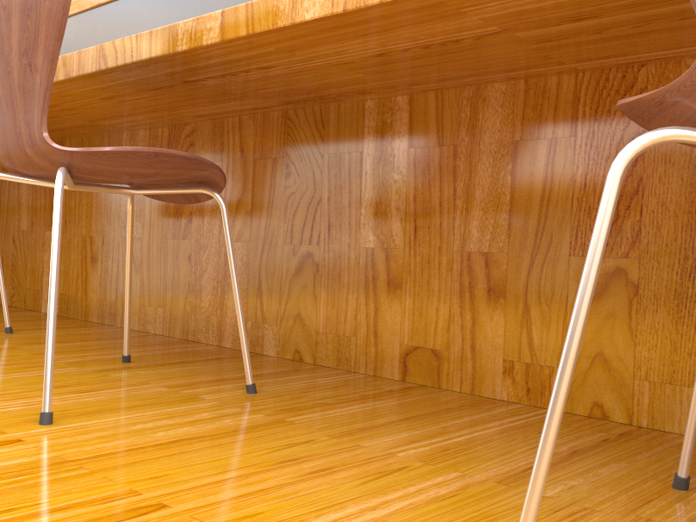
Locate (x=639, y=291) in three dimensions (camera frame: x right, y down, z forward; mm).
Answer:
(448, 47, 1160)

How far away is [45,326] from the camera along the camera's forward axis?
2.15 metres

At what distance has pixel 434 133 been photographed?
144 centimetres

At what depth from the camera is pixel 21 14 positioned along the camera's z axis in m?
1.14

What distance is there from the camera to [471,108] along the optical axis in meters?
1.38

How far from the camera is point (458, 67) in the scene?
4.07 ft

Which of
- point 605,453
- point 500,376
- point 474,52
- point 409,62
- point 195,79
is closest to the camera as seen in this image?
point 605,453

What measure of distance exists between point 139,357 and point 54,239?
2.02ft

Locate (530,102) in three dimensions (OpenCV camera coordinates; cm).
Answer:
(31, -27, 129)

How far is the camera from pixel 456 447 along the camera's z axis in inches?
39.5

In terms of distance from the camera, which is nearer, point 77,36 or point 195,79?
point 195,79

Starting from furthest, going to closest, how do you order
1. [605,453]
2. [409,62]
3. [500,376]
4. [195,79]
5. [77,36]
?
1. [77,36]
2. [195,79]
3. [500,376]
4. [409,62]
5. [605,453]

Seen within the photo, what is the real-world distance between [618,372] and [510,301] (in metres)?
0.22

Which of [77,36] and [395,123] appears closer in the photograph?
[395,123]

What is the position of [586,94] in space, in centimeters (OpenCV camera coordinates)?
(39, -27, 122)

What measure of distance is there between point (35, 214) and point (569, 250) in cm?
194

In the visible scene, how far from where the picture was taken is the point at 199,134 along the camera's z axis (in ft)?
6.41

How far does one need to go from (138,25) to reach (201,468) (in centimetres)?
171

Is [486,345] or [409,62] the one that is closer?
[409,62]

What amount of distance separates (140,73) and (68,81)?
0.65ft

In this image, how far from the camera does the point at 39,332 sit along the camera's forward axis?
202 cm

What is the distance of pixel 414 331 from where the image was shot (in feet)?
4.80

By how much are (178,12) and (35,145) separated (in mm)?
1058
